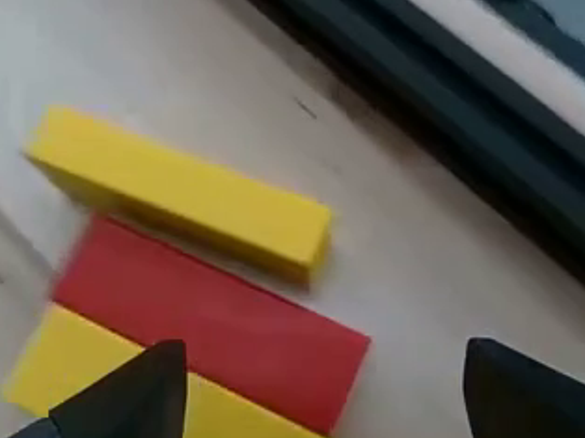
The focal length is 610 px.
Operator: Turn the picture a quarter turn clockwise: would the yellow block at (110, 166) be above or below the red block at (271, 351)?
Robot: above
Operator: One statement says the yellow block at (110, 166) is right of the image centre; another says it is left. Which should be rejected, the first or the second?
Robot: the first
